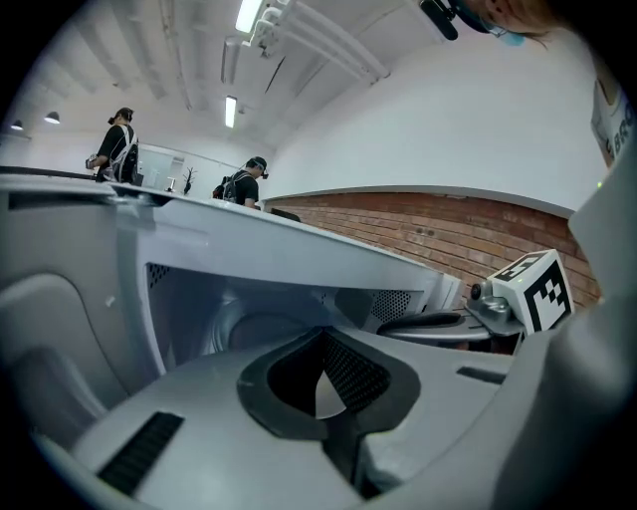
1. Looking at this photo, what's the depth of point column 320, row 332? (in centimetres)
10.2 cm
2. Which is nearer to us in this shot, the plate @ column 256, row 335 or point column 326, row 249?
Point column 326, row 249
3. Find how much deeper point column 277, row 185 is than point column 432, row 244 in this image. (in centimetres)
216.2 cm
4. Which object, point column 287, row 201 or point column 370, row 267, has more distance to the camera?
Point column 287, row 201
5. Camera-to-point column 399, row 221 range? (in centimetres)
90.9 cm
